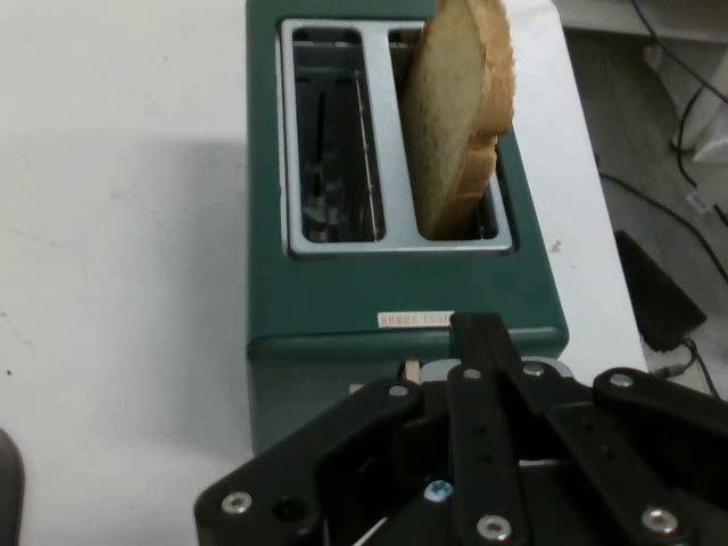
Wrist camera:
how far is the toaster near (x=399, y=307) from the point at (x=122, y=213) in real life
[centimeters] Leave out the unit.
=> 27.3
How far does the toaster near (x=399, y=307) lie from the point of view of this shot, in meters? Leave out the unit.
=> 0.261
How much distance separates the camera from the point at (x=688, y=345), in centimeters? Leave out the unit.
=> 108.1
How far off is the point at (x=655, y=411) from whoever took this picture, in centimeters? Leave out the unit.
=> 13.7
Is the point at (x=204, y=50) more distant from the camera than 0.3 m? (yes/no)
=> Yes.
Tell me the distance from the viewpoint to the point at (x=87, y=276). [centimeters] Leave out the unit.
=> 43.4
